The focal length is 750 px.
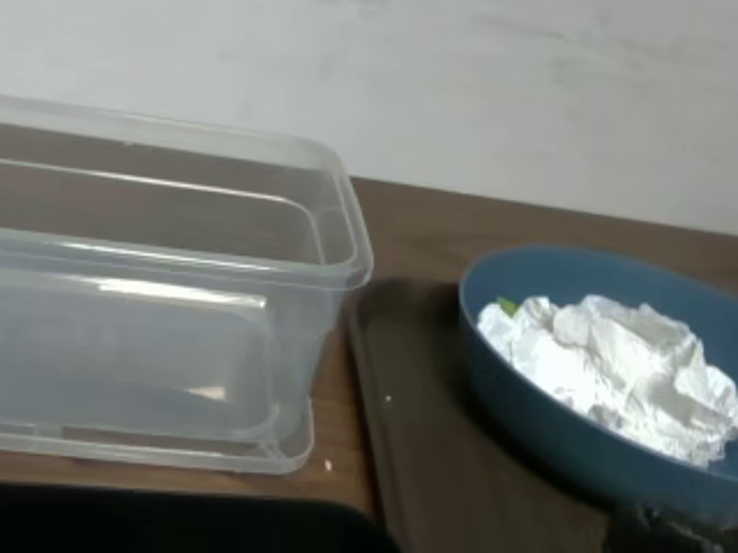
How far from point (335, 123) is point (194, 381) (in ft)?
1.092

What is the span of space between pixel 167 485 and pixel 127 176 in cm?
16.1

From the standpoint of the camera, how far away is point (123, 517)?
24.4 centimetres

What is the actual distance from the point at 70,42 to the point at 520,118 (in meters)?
0.353

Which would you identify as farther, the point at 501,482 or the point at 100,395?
the point at 501,482

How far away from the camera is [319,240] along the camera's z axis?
343 mm

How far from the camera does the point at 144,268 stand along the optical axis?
0.262 m

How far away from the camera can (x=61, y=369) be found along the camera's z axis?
0.292 metres

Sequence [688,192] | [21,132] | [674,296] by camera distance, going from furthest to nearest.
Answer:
[688,192] > [674,296] > [21,132]

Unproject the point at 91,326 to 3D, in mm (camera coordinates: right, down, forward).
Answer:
(-109, 20, 282)

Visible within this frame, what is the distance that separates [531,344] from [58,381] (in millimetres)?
220

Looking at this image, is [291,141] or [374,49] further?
[374,49]

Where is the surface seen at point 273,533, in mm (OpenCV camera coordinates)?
(-34, 90, 261)

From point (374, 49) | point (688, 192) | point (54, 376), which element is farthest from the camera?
point (688, 192)

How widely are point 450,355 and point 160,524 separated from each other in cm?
22.2

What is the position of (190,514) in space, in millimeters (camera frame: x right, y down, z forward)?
(-61, 82, 249)

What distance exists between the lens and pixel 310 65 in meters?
0.567

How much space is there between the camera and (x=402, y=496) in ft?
1.090

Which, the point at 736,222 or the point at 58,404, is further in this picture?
the point at 736,222

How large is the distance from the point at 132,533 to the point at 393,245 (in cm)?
32.6

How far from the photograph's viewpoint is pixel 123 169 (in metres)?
0.370

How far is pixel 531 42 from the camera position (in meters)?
0.587

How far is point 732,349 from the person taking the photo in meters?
0.453
